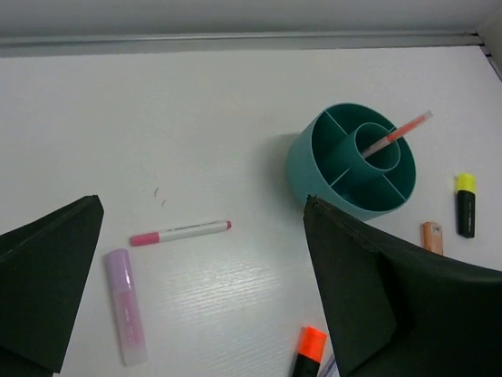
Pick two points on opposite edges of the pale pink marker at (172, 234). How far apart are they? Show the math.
Physical size ~ 12.5 cm
Edge pixels: (130, 241), (231, 225)
Size in pixels = sqrt((231 - 130)**2 + (241 - 225)**2) = 102 px
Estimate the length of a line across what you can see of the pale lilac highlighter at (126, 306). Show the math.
Physical size ~ 2.3 cm
Edge pixels: (114, 309), (137, 305)
Size in pixels = sqrt((137 - 114)**2 + (309 - 305)**2) = 23 px
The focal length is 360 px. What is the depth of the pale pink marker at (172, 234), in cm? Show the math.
Depth = focal length * physical size / size in pixels = 360 * 12.5 / 102 = 44.1 cm
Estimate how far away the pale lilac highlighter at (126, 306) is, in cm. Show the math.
Depth = focal length * physical size / size in pixels = 360 * 2.3 / 23 = 36.0 cm
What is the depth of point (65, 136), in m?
0.446
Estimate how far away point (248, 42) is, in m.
0.612
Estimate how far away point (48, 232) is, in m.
0.104
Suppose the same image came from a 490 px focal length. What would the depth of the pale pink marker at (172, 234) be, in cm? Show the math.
Depth = focal length * physical size / size in pixels = 490 * 12.5 / 102 = 60.0 cm
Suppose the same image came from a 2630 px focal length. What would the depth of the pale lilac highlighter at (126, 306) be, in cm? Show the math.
Depth = focal length * physical size / size in pixels = 2630 * 2.3 / 23 = 263.0 cm
